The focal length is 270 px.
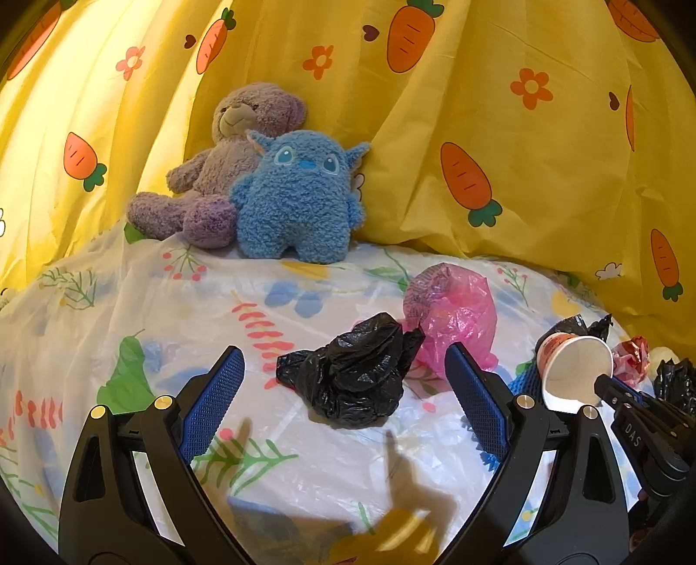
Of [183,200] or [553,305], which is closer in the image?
[553,305]

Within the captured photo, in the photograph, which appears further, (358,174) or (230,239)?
(358,174)

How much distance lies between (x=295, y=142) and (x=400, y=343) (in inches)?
12.47

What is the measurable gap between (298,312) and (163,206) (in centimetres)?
29.4

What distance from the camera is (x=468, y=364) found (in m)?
0.092

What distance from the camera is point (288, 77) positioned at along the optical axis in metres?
0.428

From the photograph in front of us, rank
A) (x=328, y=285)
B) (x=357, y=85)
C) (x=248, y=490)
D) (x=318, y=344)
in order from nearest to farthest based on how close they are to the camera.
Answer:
(x=248, y=490) < (x=318, y=344) < (x=328, y=285) < (x=357, y=85)

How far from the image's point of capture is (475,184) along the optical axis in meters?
0.412

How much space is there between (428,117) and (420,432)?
361 mm

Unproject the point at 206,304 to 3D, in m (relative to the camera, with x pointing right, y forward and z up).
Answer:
(-0.144, 0.248, -0.029)

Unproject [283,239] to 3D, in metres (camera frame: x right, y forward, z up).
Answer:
(-0.087, 0.363, 0.052)

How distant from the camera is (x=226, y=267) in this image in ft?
0.979

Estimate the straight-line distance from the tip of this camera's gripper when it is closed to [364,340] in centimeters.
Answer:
1.5

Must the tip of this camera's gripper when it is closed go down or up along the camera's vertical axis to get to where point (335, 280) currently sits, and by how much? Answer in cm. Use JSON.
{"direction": "up", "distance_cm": 3.0}

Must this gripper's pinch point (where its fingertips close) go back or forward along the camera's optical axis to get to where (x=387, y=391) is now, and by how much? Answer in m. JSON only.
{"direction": "forward", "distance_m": 0.024}

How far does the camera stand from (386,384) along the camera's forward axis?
0.155m

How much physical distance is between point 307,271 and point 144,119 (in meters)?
0.462

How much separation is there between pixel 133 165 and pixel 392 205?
511 millimetres

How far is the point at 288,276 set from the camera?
0.310m

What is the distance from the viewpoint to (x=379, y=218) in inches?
15.63

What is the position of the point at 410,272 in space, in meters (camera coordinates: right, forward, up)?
(0.093, 0.369, 0.006)

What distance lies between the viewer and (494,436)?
63 millimetres

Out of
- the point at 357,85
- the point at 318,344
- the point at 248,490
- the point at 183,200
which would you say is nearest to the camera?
the point at 248,490

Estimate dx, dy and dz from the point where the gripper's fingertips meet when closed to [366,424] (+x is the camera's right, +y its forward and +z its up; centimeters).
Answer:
(1.5, 3.7, -7.1)

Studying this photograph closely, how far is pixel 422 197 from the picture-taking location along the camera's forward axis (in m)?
0.389

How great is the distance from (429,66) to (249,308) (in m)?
0.387

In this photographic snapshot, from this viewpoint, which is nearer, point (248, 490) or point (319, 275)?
point (248, 490)
